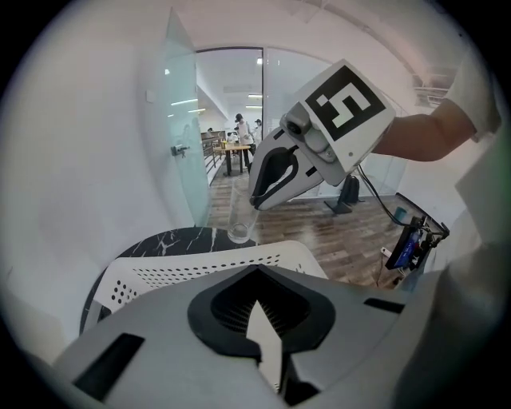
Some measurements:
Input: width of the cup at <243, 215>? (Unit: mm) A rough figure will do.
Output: Roughly 46 millimeters.
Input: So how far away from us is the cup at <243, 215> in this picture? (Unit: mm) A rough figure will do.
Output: Roughly 193 millimeters.
